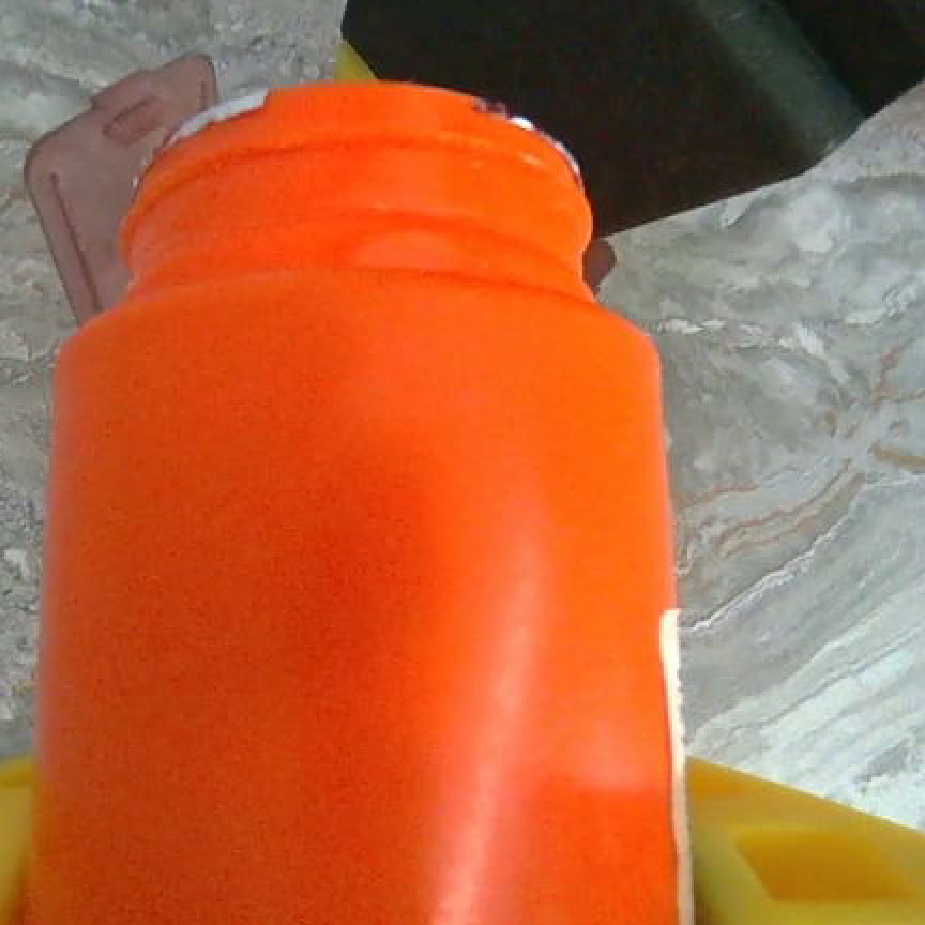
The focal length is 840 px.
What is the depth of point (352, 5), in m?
0.098
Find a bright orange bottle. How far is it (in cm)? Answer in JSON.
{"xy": [356, 604], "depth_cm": 5.2}
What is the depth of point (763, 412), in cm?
17.4
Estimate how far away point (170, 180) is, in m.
0.065
